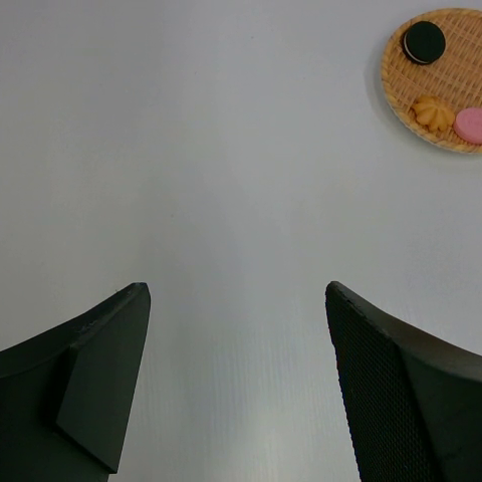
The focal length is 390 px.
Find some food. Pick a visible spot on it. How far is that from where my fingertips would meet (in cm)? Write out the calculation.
Where the fingertips would meet: at (234, 292), depth ≈ 14.9 cm
Food: at (435, 114), depth ≈ 39.6 cm
Forward = object depth − fingertip depth = 39.6 − 14.9 = 24.7 cm
Right of the fingertips ≈ 20.6 cm
Down from the fingertips ≈ -14.8 cm
Straight-line distance = √(forward² + right² + down²) = √(24.7² + 20.6² + (-14.8)²) = 35.4 cm
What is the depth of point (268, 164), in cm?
41.1
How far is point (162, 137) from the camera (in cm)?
42.0
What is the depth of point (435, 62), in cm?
43.2
